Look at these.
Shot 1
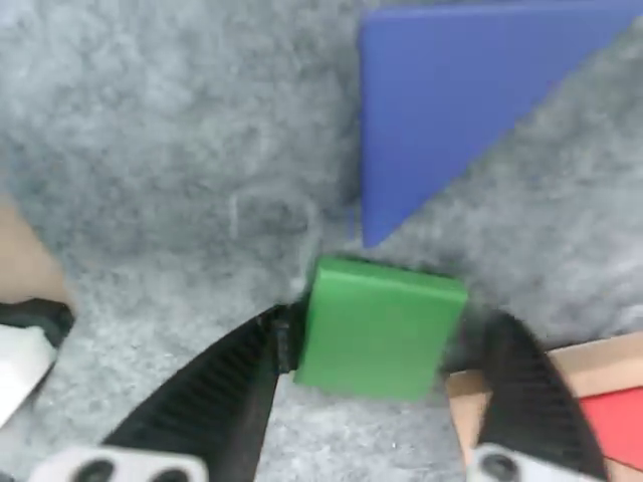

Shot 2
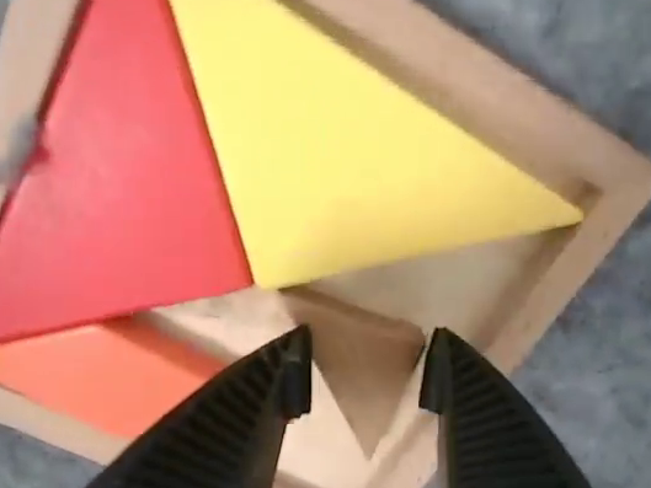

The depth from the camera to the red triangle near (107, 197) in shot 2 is 11.6 centimeters.
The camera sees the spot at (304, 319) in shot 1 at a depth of 11.4 centimeters.
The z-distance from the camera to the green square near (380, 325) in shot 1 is 10.7 centimeters.
